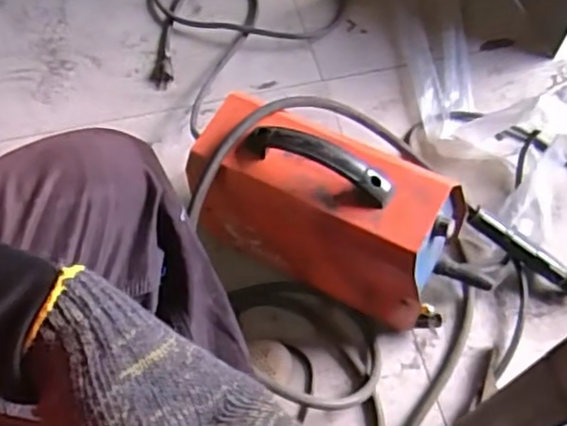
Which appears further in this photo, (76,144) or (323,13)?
(323,13)

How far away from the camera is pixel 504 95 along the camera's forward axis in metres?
1.11

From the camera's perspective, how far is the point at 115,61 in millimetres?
1133

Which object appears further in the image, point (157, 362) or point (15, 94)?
point (15, 94)

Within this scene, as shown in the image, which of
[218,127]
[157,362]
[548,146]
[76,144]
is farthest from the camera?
[548,146]

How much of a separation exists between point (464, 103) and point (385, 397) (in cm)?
49.6

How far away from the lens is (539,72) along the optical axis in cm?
112.6

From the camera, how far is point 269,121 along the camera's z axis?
0.83 meters

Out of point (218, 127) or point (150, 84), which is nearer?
point (218, 127)

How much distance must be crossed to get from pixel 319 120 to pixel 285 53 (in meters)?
0.34

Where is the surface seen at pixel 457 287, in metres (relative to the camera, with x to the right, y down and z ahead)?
(0.245, 0.104, 0.949)

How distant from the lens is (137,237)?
49.5 cm

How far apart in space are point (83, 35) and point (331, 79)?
1.427 feet

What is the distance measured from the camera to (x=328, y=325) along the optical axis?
3.031ft

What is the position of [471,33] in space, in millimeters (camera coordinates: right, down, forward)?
(346, -331, 1245)

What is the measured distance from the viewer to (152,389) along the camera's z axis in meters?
0.27

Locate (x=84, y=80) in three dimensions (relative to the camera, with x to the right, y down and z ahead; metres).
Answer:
(-0.334, -0.221, 1.120)

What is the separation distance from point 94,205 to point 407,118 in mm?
708

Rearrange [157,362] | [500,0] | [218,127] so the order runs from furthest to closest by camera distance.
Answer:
1. [500,0]
2. [218,127]
3. [157,362]

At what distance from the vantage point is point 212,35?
1.15 metres

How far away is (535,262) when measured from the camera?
94.2 centimetres

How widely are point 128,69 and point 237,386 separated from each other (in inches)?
36.13

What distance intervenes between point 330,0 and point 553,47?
403mm
